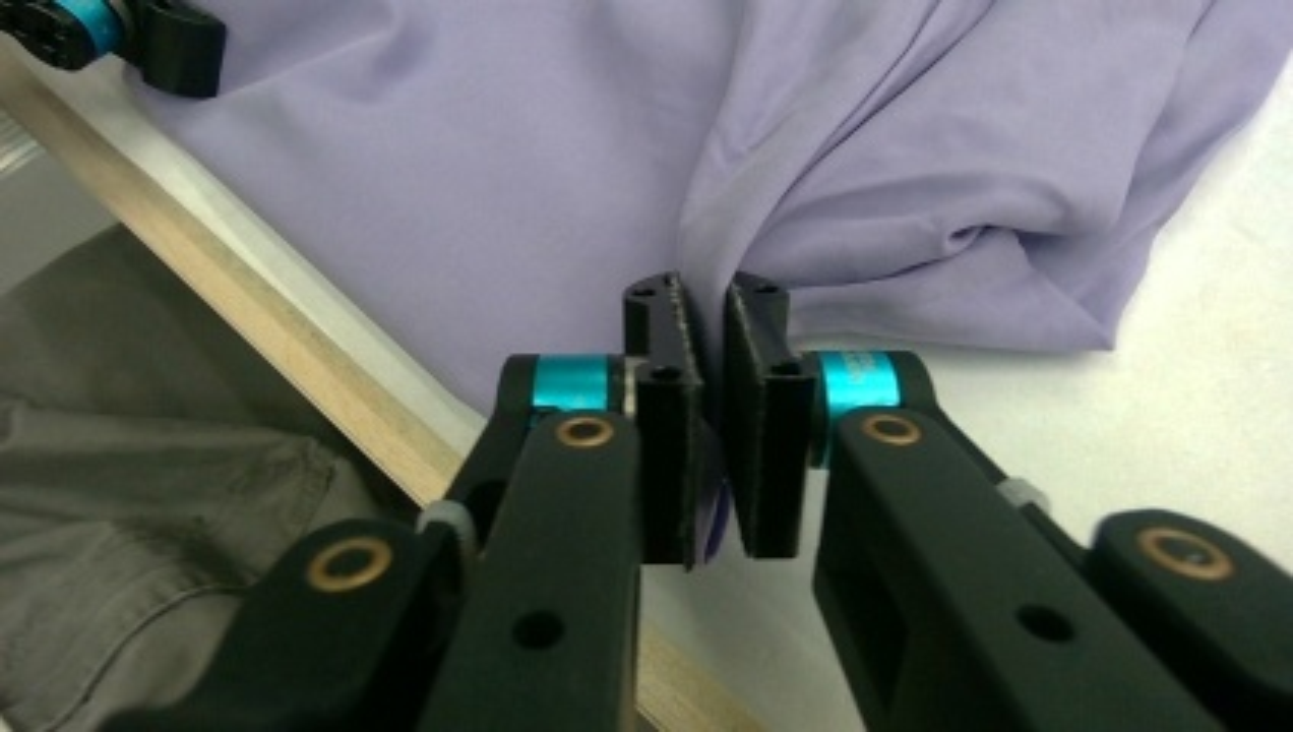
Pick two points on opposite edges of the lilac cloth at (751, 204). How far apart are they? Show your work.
True span ≈ 17.1 cm
Opposite edges: (248, 204), (1178, 204)
Span in pixels = 1178 − 248 = 930 px
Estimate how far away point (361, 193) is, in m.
0.128
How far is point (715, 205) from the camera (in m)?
0.102
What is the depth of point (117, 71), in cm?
18.5
